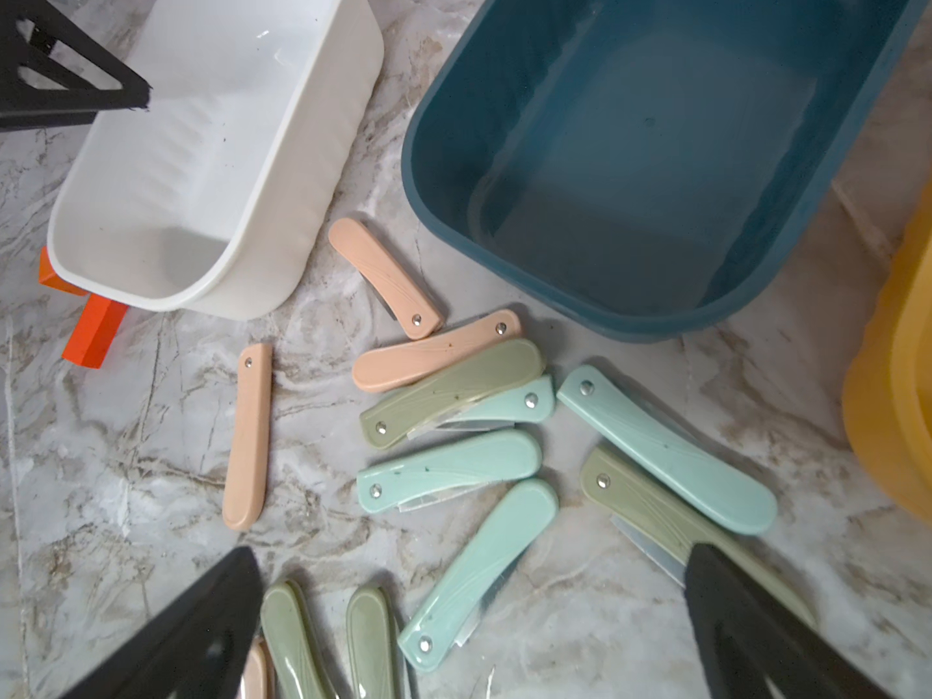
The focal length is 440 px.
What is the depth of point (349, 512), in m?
0.235
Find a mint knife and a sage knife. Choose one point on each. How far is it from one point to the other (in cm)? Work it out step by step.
Mint knife: pixel (483, 567), depth ≈ 20.0 cm
Sage knife: pixel (636, 505), depth ≈ 18.8 cm
Gap in the image plane ≈ 7.3 cm
Depth gap = 20.0 - 18.8 = 1.2 cm
Distance = √(gap in the image plane² + depth gap²) = √(7.3² + 1.2²) = 7.4 cm
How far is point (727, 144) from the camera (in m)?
0.222
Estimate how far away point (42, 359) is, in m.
0.341
